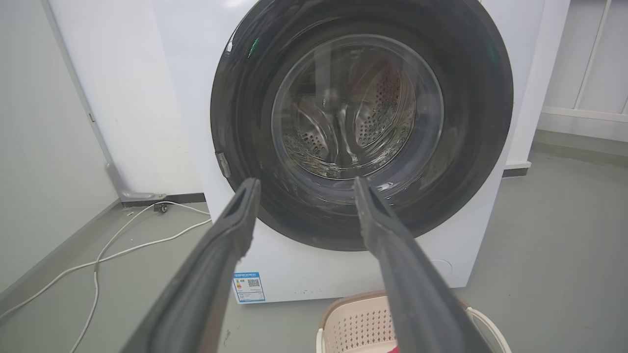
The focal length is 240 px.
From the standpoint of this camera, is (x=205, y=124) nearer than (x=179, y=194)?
Yes

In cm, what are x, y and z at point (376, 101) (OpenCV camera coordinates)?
(12.4, -13.3, 46.6)

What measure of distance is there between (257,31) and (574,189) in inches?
56.90

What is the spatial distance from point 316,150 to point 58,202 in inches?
40.08

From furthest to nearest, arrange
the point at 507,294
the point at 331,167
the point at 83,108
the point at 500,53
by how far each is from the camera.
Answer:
the point at 83,108
the point at 507,294
the point at 331,167
the point at 500,53

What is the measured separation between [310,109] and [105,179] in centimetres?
111.1

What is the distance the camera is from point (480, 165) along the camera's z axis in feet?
1.381

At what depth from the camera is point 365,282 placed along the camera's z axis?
1.993 ft

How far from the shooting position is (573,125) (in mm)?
1418

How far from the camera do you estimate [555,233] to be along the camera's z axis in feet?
2.630

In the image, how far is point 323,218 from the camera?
489 mm

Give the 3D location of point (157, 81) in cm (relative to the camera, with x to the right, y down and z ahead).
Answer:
(-61.5, -34.9, 93.2)

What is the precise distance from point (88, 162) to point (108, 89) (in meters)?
0.316

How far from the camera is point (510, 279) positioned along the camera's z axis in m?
0.663

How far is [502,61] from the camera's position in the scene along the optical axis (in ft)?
1.134

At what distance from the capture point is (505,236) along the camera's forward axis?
32.26 inches

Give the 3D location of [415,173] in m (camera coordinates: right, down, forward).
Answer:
(0.205, 0.007, 0.478)

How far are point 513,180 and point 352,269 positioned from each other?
1.054m

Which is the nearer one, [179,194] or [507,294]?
[507,294]

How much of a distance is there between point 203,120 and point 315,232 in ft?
0.986

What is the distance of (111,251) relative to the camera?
0.910 meters

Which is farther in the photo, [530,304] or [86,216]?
[86,216]

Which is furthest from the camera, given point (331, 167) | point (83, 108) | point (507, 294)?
point (83, 108)
